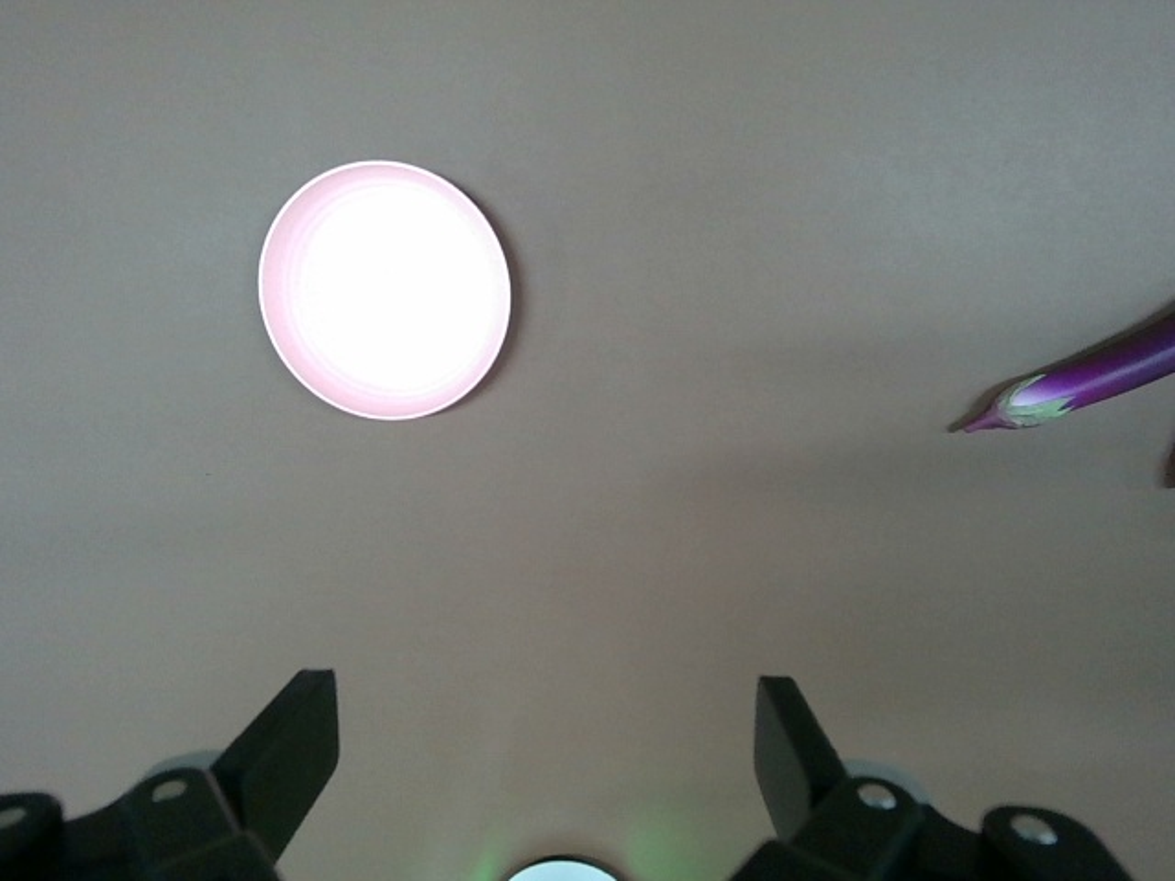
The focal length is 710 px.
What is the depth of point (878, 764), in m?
0.66
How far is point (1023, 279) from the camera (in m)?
0.56
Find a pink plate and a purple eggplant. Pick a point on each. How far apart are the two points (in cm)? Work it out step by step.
Pink plate: pixel (380, 276), depth ≈ 56.8 cm
Purple eggplant: pixel (1141, 356), depth ≈ 54.0 cm
Gap across the image ≈ 59.3 cm
Depth gap = 56.8 - 54.0 = 2.8 cm
Straight-line distance = sqrt(gap across the image^2 + depth gap^2) = sqrt(59.3^2 + 2.8^2) = 59.4 cm
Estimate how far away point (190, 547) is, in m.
0.63
